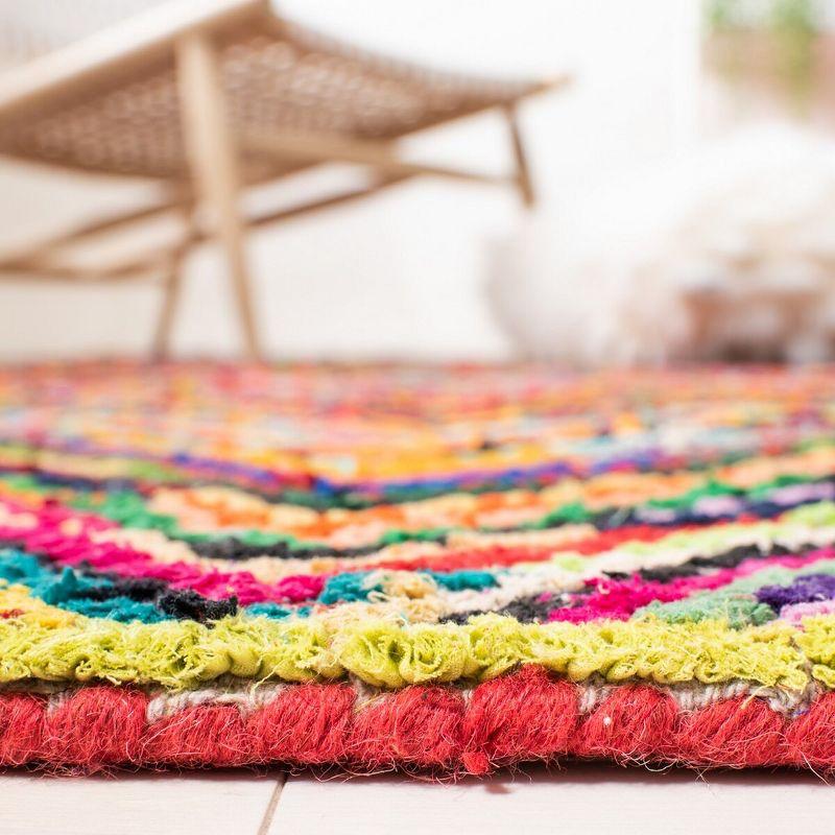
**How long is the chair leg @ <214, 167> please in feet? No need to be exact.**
1 foot

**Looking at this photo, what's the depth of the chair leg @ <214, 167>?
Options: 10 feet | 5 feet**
5 feet

